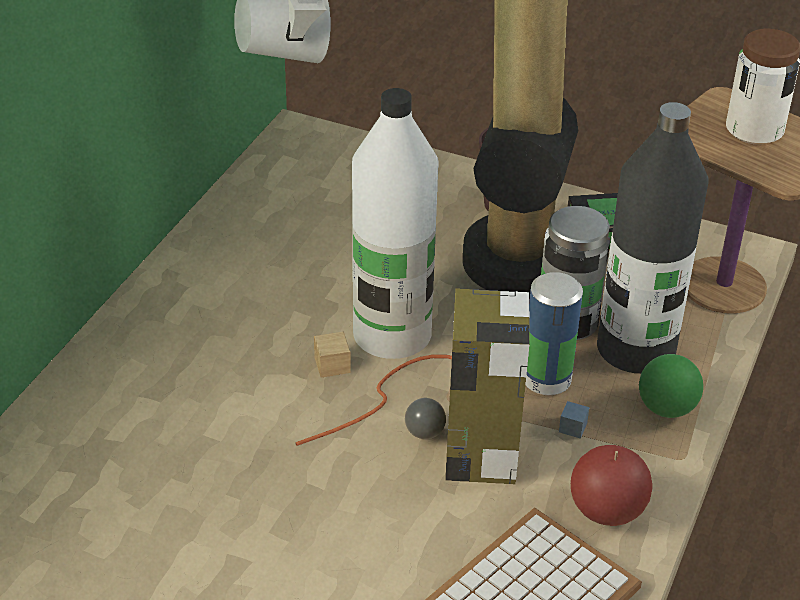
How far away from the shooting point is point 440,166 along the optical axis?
6.178 ft

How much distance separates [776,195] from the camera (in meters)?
1.501

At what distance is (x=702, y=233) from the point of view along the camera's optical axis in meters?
1.785

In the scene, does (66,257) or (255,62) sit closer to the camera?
(66,257)

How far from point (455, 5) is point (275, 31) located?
2.047 m

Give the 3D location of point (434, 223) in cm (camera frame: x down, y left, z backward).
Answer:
(-8.0, -3.6, -152.2)

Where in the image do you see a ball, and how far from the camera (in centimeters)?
[425,418], 148.5 centimeters

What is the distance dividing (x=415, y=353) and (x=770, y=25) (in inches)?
86.68

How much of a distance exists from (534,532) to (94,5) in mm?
685

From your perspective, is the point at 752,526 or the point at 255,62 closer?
the point at 255,62

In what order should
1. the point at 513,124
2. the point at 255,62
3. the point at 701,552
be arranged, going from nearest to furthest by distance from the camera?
the point at 513,124 → the point at 255,62 → the point at 701,552

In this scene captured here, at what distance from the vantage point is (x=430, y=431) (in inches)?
58.62

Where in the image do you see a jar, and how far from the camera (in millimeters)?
[763, 86], 1509 millimeters

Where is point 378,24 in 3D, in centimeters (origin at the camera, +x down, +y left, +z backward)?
(-65.5, 5.1, -347.6)

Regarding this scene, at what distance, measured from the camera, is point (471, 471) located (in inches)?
57.42

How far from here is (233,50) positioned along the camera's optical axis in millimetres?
1795

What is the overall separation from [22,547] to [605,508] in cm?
55.7

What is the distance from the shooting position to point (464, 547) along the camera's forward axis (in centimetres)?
140.5

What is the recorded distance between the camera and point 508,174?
5.208 ft
